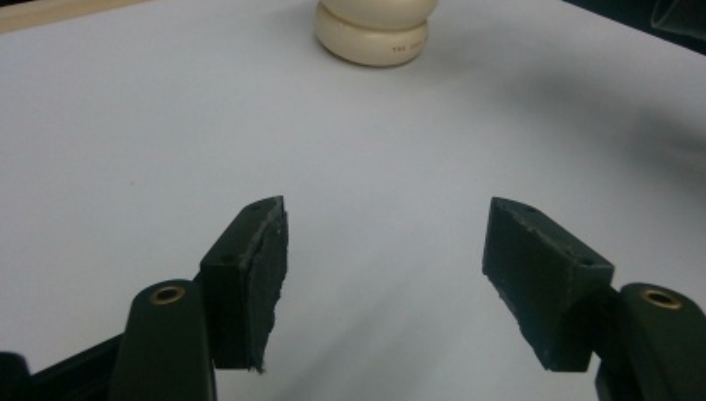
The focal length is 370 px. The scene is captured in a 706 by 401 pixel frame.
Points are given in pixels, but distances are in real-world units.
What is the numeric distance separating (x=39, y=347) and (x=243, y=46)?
9.94 inches

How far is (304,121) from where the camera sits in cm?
26.5

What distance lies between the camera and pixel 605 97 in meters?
0.338

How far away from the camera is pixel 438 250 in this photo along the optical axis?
211 millimetres

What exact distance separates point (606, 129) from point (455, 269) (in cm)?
21.1

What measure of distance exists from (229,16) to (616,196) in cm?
35.5

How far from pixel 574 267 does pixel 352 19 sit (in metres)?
0.270

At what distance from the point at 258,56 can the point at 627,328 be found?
30.9 centimetres

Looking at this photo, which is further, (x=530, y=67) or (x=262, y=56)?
(x=530, y=67)

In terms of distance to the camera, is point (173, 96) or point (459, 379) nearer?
point (459, 379)

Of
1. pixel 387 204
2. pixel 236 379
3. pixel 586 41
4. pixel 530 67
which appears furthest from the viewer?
pixel 586 41

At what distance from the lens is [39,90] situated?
0.820ft

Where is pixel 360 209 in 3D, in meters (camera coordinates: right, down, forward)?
(0.005, 0.006, 0.222)

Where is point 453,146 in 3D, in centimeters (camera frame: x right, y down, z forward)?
(7.3, -3.9, 26.8)

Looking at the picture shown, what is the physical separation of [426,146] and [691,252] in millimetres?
182

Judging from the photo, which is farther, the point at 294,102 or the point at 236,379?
the point at 294,102

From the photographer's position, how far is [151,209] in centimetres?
20.3

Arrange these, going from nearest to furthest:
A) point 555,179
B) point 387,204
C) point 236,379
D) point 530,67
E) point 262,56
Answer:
1. point 236,379
2. point 387,204
3. point 555,179
4. point 262,56
5. point 530,67

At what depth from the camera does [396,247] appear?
209 mm

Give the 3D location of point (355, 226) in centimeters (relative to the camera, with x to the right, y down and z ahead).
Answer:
(0.1, 1.5, 21.3)

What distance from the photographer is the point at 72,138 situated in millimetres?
228

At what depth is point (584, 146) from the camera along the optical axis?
0.288 meters

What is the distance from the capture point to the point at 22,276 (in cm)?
17.3
